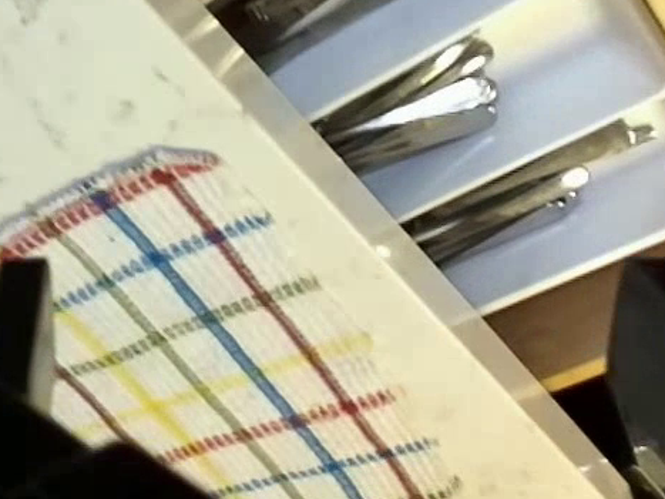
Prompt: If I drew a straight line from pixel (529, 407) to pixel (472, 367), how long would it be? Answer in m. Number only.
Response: 0.05

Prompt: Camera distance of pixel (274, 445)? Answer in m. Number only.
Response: 0.56

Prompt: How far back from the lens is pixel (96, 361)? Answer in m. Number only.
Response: 0.51

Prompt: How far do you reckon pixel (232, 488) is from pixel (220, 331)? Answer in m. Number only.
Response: 0.13

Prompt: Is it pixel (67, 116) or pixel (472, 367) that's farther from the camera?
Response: pixel (472, 367)

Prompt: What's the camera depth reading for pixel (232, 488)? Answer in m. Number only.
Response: 0.58

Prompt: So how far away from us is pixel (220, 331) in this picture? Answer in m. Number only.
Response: 0.49

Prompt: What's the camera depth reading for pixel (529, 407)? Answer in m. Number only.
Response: 0.55

